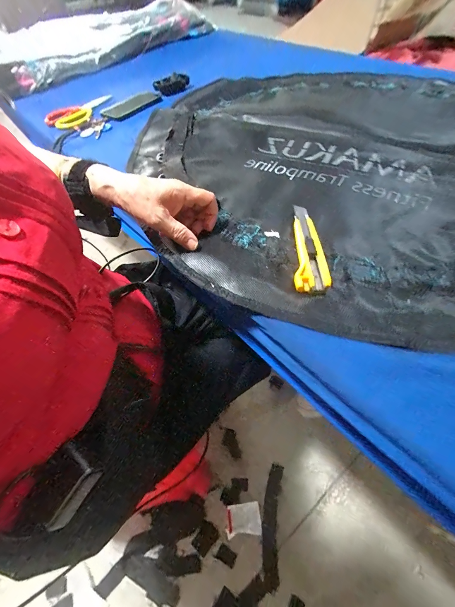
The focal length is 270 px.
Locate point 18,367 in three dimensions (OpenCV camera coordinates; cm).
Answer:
(-20.3, 6.3, 25.8)

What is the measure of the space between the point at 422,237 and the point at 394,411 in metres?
0.26

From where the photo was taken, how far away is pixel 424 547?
0.70 m

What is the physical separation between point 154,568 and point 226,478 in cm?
27.9

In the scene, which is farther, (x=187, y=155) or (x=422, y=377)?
(x=187, y=155)

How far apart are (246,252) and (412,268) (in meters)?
0.21

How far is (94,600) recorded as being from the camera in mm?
689

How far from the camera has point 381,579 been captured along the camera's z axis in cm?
68.1

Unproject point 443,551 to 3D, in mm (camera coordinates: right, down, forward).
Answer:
(563, 645, 691)

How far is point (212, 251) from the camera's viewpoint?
1.256ft

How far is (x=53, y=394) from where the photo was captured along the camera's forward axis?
0.894 ft

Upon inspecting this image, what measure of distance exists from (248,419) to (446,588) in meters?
0.62

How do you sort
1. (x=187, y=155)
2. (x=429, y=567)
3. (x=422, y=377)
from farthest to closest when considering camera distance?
(x=429, y=567) → (x=187, y=155) → (x=422, y=377)

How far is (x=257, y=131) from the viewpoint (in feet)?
1.81

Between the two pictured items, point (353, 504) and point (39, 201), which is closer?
point (39, 201)

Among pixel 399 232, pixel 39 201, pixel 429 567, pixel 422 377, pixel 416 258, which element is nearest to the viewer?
pixel 39 201

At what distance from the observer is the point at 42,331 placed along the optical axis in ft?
0.87

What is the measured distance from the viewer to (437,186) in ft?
1.39

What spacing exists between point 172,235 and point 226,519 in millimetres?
829

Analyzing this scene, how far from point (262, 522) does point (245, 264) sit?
0.79 m

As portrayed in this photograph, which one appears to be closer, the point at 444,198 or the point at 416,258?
the point at 416,258

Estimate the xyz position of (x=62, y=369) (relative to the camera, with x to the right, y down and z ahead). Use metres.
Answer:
(-0.171, 0.068, 0.275)

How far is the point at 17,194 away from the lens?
6.96 inches
